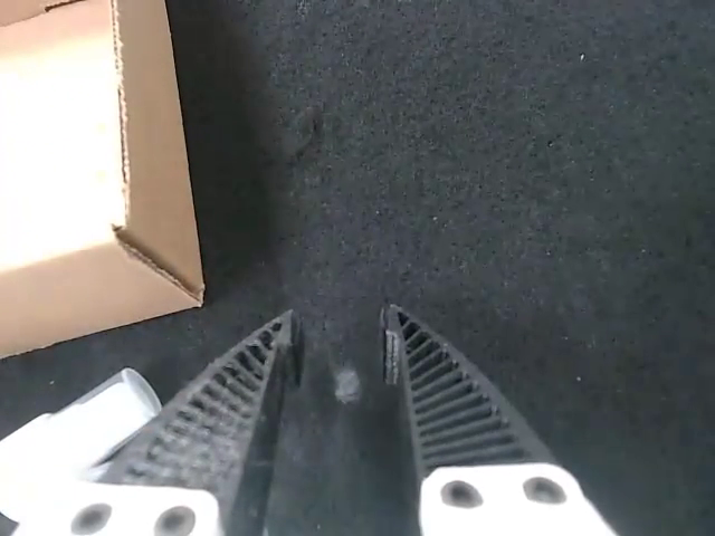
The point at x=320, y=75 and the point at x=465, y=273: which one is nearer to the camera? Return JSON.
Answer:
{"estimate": "point at x=465, y=273"}
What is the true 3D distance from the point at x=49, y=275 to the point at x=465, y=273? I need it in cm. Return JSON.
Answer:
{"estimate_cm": 10.8}
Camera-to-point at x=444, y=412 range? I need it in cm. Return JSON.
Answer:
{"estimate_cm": 9.6}
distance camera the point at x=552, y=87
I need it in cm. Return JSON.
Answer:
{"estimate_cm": 16.7}
